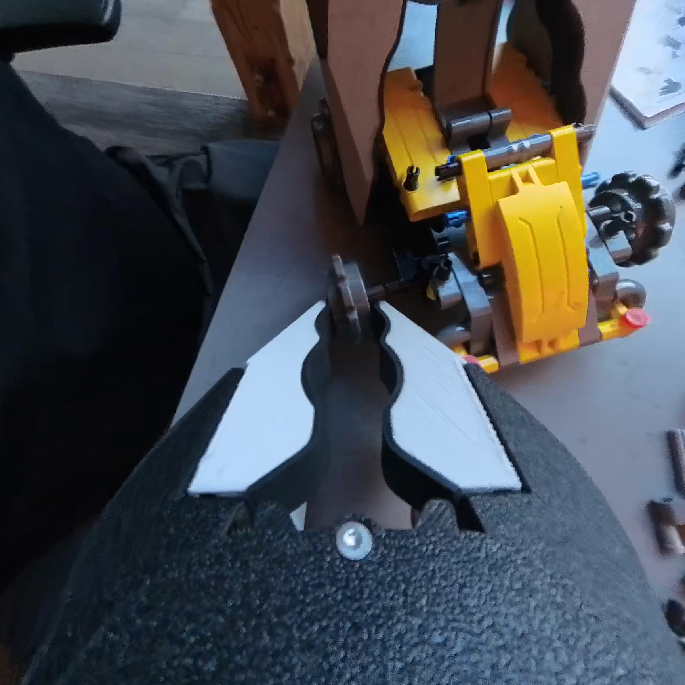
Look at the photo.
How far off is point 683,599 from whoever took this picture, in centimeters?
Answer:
That's 11.7 centimeters.
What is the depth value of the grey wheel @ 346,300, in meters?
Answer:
It's about 0.122 meters away.
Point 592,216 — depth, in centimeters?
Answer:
11.8 centimeters, roughly.
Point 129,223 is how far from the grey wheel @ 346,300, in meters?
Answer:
~0.191 meters
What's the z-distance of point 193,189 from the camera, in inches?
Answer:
Looks like 10.9 inches.
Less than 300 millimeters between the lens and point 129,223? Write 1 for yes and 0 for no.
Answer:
1
